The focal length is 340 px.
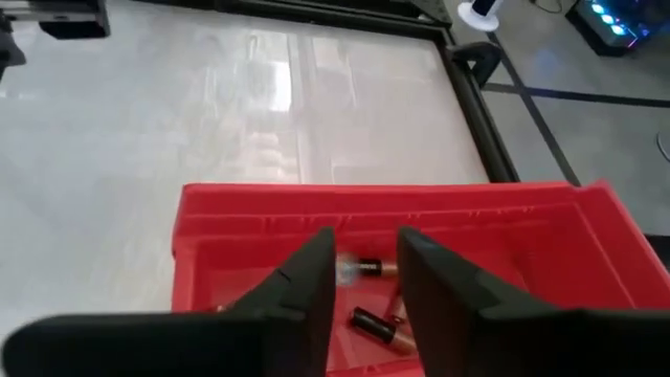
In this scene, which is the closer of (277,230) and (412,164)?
(277,230)

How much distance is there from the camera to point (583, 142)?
69.50 inches

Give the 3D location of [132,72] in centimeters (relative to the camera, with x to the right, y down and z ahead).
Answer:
(-20.1, -11.4, 34.0)

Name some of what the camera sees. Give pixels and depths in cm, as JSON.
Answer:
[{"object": "red tray", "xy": [503, 226], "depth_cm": 26.3}]

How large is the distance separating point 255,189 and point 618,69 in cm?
297.3

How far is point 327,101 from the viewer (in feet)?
1.225

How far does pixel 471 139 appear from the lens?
0.387 metres

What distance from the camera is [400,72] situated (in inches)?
16.77

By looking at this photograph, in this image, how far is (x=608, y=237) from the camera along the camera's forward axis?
232 mm

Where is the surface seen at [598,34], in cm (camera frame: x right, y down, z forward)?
(183.5, -104.7, 232.0)

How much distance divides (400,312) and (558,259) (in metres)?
0.133

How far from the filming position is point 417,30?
469 millimetres

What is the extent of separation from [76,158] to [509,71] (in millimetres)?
2217

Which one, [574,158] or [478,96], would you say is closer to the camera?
[478,96]

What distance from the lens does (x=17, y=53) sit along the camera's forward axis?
17.6cm

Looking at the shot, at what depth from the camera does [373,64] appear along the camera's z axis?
424mm

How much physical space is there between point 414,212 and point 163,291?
182 millimetres

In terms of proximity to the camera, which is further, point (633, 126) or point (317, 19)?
point (633, 126)
